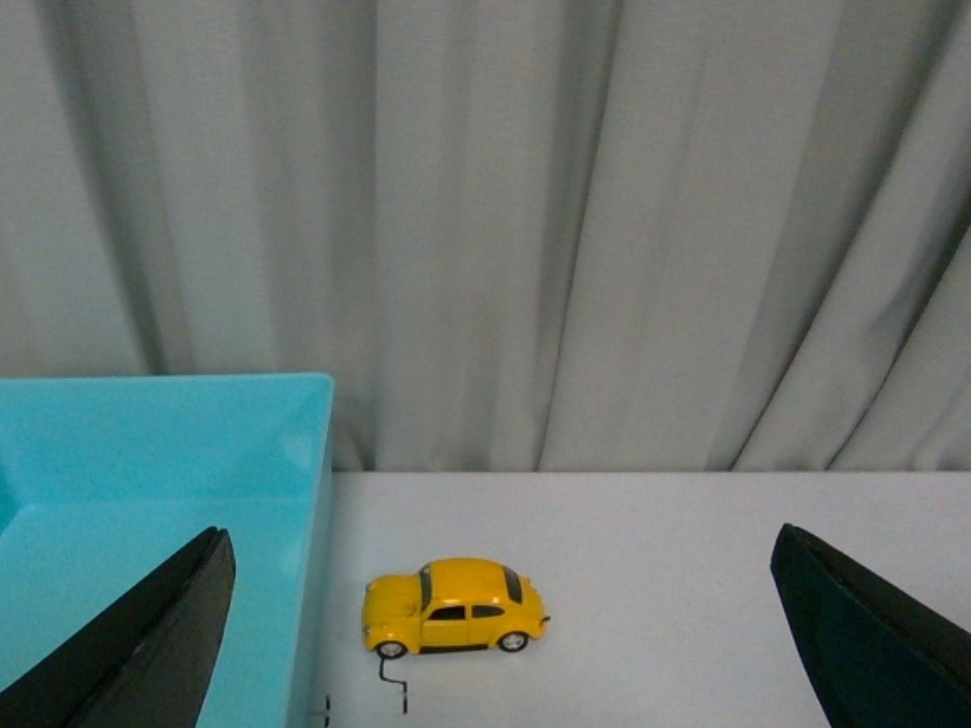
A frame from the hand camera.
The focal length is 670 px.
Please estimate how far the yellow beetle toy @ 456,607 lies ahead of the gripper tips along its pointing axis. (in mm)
About 185 millimetres
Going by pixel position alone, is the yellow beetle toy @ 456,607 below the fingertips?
Yes
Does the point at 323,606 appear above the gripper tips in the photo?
No
